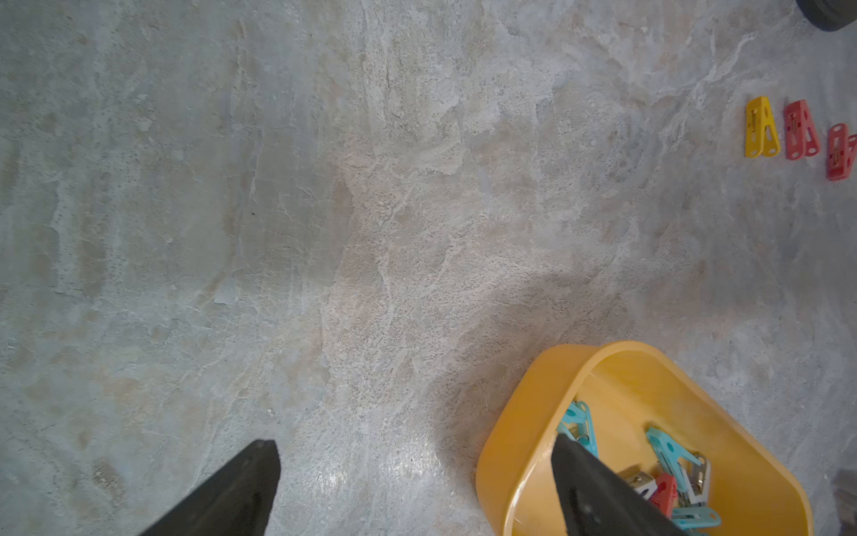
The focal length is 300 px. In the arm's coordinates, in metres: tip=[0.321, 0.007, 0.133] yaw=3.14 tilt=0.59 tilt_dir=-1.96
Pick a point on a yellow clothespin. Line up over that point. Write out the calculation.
Yellow clothespin: at (763, 140)
Going straight down, the gripper lands at: (377, 366)
Error right in the picture: about 0.382 m
Error up in the picture: about 0.192 m
Picture right, in the arm's axes = (cos(yaw), sin(yaw)) = (cos(3.14), sin(3.14)) = (-1.000, 0.002)
Picture up, in the arm's axes = (-sin(yaw), cos(yaw)) = (-0.002, -1.000)
Move = error right * picture right + error up * picture up = 0.382 * (-1.000, 0.002) + 0.192 * (-0.002, -1.000) = (-0.382, -0.191) m
Goal = tip + move = (0.321, 0.007) + (-0.382, -0.191) = (-0.061, -0.184) m
Length of the move = sqrt((-0.382)^2 + (-0.191)^2) = 0.427 m
Already lined up (within 0.02 m)? 0.427 >= 0.02, so no
